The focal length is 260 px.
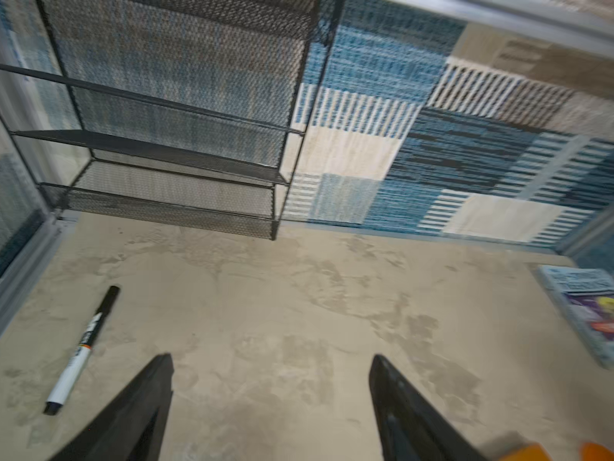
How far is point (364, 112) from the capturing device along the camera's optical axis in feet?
1.49

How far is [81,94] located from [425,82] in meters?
0.54

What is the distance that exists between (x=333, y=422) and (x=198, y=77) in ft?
1.58

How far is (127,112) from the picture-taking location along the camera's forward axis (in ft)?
1.21

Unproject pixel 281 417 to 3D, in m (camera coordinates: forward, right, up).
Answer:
(0.315, -0.034, -0.210)

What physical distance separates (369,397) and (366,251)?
256 millimetres

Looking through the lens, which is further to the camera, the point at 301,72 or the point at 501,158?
the point at 501,158

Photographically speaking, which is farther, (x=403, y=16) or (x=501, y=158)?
(x=501, y=158)

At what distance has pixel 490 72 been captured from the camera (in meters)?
0.45

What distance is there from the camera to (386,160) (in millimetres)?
528

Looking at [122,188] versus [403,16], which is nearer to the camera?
[403,16]

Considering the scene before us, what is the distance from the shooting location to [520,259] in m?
0.69

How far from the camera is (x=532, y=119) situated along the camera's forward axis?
1.711 ft

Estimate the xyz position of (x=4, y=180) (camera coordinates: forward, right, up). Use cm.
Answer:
(33.3, -47.3, 7.2)

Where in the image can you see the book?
(601, 319)

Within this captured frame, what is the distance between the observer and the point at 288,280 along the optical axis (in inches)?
17.74

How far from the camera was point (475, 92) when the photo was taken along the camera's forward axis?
467mm

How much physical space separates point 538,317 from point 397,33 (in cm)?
54.8
